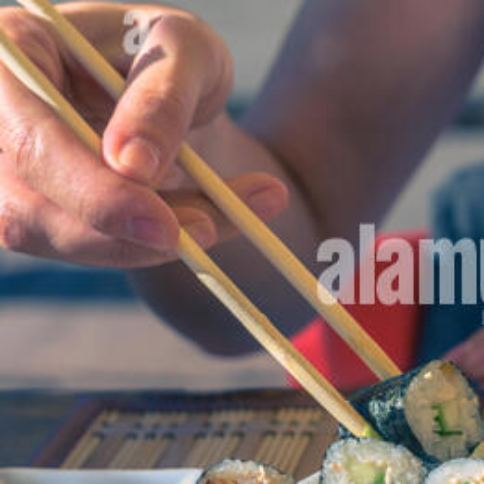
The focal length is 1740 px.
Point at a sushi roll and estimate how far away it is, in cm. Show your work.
Position in the image: (425, 412)
Endpoints: (355, 394), (483, 427)
Apparent size = √((483 − 355)² + (427 − 394)²) = 132 px
Actual size ≈ 3.5 cm
Distance = focal length × actual size ÷ apparent size = 1740 × 3.5 ÷ 132 = 46.1 cm
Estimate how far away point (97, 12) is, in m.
0.518
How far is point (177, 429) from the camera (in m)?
0.537
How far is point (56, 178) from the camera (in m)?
0.438
